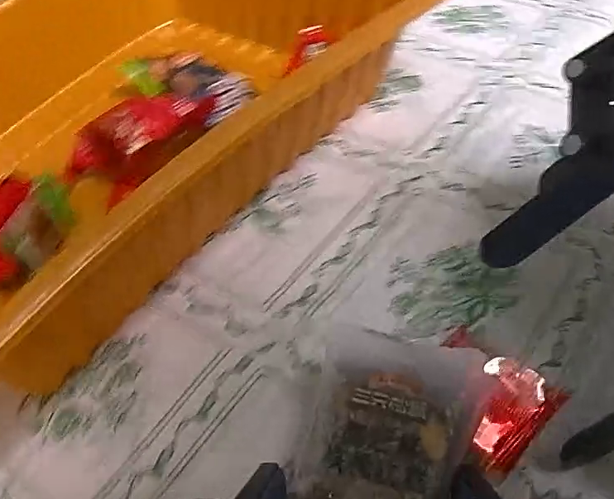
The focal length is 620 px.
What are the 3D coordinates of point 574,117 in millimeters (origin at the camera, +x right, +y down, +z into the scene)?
(86, -45, 186)

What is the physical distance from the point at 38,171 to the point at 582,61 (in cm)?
24.9

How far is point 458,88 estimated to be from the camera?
30.1 cm

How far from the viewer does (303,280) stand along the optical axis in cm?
22.6

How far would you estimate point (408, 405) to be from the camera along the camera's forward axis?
0.484ft

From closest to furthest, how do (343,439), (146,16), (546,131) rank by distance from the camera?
1. (343,439)
2. (546,131)
3. (146,16)

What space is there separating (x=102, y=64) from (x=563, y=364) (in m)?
0.302

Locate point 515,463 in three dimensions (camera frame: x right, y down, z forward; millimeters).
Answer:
(61, 62, 166)

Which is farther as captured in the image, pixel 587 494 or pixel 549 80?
pixel 549 80

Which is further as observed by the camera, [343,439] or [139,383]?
[139,383]

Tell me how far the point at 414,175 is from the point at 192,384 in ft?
0.416

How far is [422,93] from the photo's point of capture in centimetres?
30.1

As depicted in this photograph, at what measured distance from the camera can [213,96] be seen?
272 mm

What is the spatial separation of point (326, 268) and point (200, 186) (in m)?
0.056

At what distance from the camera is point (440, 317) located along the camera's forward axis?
0.682 ft

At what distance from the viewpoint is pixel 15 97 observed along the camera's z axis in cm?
31.2

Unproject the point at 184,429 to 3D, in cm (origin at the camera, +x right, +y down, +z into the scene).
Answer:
(-4.0, 5.6, 19.0)

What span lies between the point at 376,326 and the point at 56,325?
0.106 m

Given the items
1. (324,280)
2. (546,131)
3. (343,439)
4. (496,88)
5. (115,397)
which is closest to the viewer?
(343,439)

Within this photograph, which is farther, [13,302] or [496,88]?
[496,88]

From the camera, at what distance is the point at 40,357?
0.610 ft

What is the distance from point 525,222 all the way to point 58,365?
0.163m

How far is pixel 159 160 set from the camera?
0.252 meters
